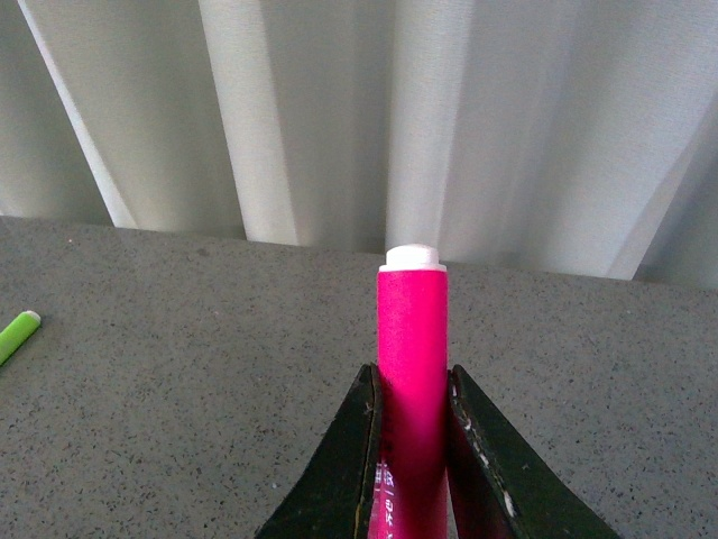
(1) Out of pixel (255, 428) and the pink pen @ (412, 316), which is closer in? Tell me briefly.
Solution: the pink pen @ (412, 316)
(2) how far is it pixel (611, 484) to the pink pen @ (412, 316)
No need to be exact. Tell me briefly.
Solution: That's roughly 25 cm.
(3) farther from camera: pixel (619, 170) than pixel (632, 428)? (Y/N)
Solution: Y
(4) What's the additional depth of pixel (686, 140) compared with pixel (611, 484)? No need to be exact. Tell me briefly.
Solution: Looks like 5 cm.
